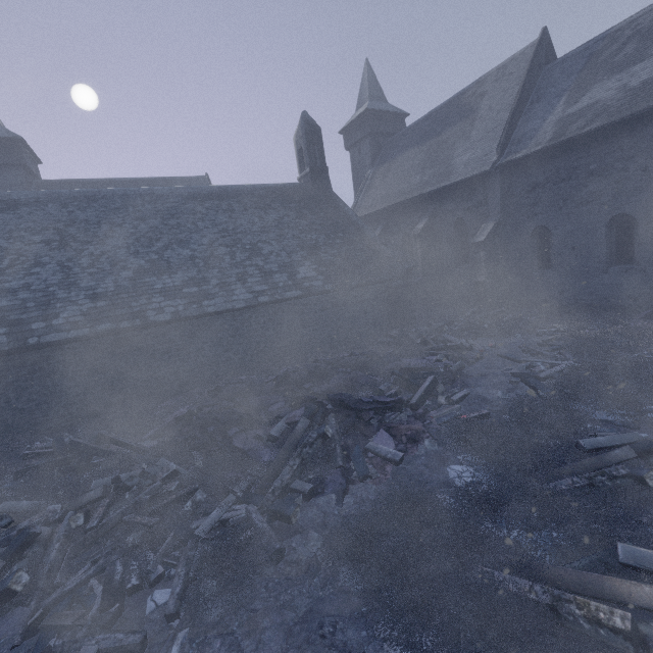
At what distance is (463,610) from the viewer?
319 centimetres

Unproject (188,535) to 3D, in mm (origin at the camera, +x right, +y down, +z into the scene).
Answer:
(-2097, 3165, 4953)

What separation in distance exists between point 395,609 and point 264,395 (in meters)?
7.11

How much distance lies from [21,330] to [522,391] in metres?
14.6

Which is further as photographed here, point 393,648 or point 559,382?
point 559,382

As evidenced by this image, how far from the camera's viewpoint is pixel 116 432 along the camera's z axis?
30.3ft

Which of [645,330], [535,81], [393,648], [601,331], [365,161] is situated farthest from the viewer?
[365,161]

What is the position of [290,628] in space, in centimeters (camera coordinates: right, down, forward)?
(-40, 333, 361)

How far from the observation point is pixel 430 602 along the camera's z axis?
332 cm

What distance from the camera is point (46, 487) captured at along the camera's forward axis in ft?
21.2

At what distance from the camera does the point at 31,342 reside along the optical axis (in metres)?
9.95

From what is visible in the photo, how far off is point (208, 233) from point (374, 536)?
46.8ft

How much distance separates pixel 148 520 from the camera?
519 centimetres

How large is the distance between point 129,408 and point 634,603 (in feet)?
39.9

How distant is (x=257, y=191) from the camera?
61.0 feet

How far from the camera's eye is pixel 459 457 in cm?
601

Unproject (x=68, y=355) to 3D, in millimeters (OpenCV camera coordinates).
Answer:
(-8267, 933, 10477)

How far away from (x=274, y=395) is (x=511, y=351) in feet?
26.9

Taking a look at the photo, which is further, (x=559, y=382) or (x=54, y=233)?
(x=54, y=233)

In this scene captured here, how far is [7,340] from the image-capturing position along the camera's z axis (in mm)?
9852

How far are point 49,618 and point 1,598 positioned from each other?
2.38 ft

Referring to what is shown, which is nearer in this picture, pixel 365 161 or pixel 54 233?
pixel 54 233

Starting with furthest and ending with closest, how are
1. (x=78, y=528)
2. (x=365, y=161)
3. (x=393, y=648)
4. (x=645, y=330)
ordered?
(x=365, y=161)
(x=645, y=330)
(x=78, y=528)
(x=393, y=648)
